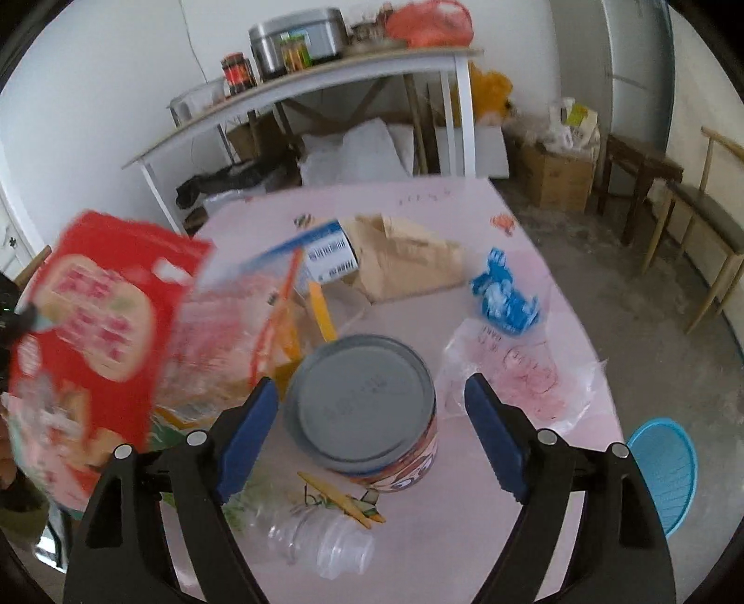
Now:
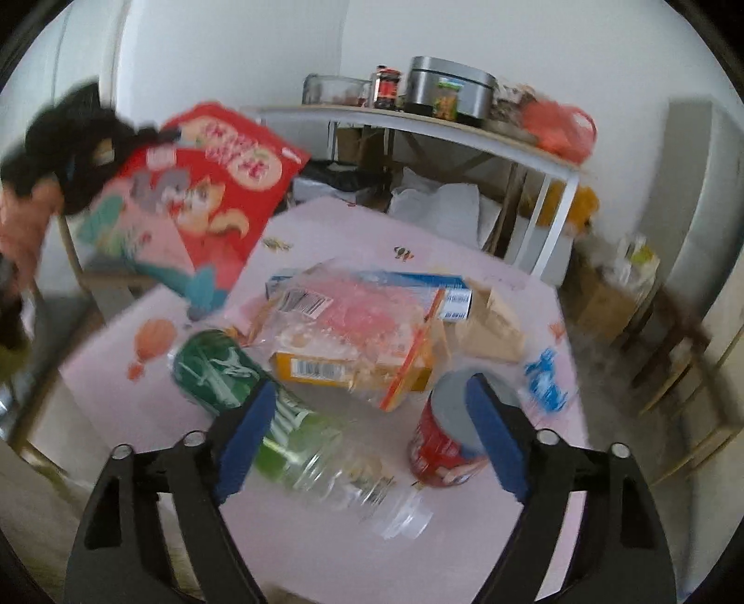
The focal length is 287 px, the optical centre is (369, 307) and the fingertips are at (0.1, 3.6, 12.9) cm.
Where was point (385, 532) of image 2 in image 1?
[323, 573]
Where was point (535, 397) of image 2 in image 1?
[492, 322]
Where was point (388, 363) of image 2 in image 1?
[236, 379]
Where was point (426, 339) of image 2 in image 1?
[283, 326]
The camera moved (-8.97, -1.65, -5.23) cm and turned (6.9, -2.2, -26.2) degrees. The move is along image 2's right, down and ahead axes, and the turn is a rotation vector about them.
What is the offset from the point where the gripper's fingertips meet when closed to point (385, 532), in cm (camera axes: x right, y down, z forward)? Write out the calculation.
Same point in image 1: (323, 573)
Lens distortion: too large to triangulate
Depth by eye ≈ 13.2 cm
Right of the camera ≈ 1.0 cm
Down from the camera ≈ 13.4 cm
Offset = (right, down, depth) - fingertips = (1.0, 13.4, 13.2) - (0.1, 3.6, 12.9) = (0.9, 9.8, 0.3) cm
Is that point where the fingertips would close? no
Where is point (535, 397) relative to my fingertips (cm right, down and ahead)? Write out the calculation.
Same point in image 1: (492, 322)
Lens distortion: too large to triangulate
Depth by eye ≈ 23.7 cm
Right of the camera ≈ 16.4 cm
Down from the camera ≈ 8.9 cm
Offset = (right, down, depth) - fingertips = (16.4, 8.9, 23.7) - (0.1, 3.6, 12.9) = (16.3, 5.3, 10.8) cm
Is that point where the fingertips would close? no
